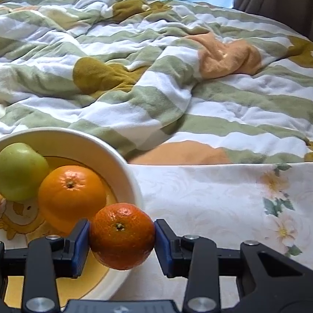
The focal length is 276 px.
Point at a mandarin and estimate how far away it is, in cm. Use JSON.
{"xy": [122, 236], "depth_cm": 11.7}
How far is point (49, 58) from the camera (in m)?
0.669
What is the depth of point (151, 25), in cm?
79.9
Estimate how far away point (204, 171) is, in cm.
28.4
